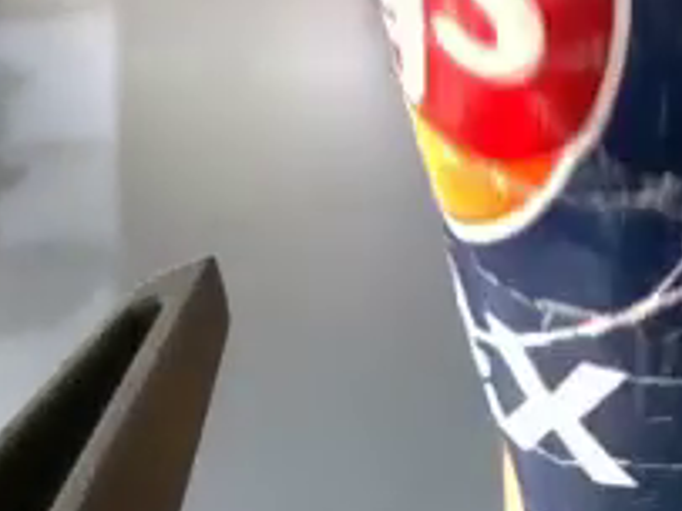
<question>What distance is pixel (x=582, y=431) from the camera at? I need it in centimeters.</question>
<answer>10.1 cm.</answer>
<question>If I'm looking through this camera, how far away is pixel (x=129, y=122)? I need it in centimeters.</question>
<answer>37.6 cm.</answer>
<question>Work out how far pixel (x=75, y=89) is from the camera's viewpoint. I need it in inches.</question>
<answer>15.5 in.</answer>
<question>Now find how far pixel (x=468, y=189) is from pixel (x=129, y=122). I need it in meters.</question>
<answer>0.299 m.</answer>
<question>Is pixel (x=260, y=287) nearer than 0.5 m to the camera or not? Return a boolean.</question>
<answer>True</answer>
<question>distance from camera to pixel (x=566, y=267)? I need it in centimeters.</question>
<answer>8.7 cm.</answer>
